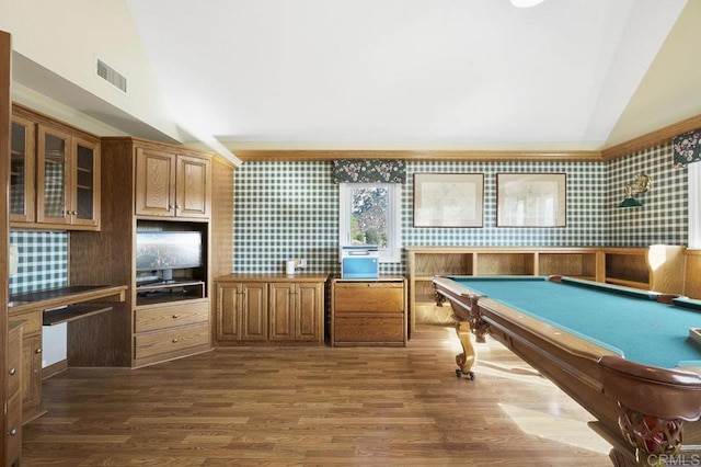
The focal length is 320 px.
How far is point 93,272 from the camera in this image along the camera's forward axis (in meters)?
3.30

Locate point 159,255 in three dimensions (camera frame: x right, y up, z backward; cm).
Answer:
(-213, -25, -357)

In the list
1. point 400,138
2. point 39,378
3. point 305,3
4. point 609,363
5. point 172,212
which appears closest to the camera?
point 609,363

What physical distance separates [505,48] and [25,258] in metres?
4.99

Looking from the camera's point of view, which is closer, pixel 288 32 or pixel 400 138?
pixel 288 32

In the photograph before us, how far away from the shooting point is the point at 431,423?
228 centimetres

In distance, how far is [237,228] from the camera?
14.8 feet

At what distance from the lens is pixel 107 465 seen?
1.89 meters

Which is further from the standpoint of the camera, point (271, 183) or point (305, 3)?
point (271, 183)

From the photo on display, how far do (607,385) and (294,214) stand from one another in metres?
3.91

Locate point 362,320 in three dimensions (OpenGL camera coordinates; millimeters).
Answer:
(141, -1066, -3914)

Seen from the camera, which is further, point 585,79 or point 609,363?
point 585,79

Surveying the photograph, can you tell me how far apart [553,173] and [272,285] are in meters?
4.15

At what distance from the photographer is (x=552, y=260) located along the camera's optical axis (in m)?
4.48

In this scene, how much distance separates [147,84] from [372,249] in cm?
311

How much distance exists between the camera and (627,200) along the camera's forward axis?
363cm

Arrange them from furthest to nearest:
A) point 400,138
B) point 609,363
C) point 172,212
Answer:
point 400,138, point 172,212, point 609,363

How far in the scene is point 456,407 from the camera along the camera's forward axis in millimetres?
2510

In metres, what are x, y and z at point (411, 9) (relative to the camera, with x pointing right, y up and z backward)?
(0.56, 2.06, -2.94)

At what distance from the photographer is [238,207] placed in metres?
4.51

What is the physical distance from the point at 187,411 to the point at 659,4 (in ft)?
17.6

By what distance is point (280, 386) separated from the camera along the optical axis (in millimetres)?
2883

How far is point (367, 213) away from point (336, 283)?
46.4 inches
